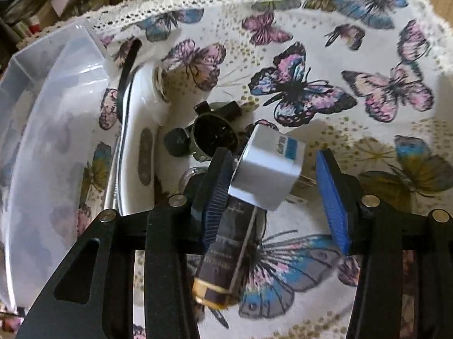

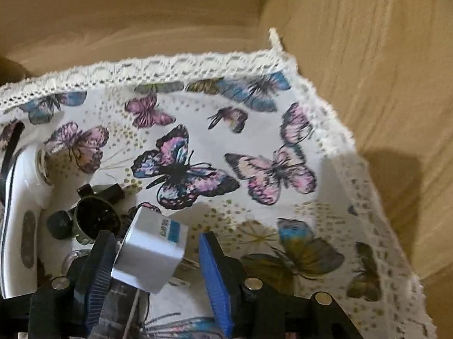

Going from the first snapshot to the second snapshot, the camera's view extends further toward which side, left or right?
right
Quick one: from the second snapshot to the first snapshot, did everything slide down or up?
up
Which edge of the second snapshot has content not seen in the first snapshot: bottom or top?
top
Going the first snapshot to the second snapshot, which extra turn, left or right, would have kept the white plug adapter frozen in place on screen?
left
